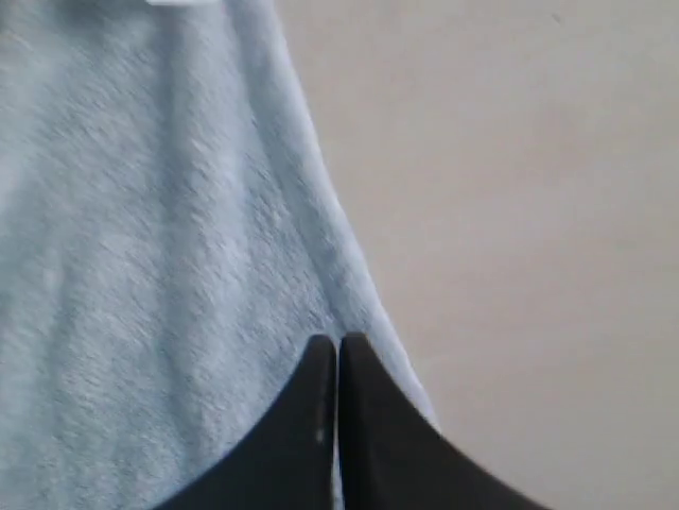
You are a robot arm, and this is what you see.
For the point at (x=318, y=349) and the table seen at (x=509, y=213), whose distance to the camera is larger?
the table seen at (x=509, y=213)
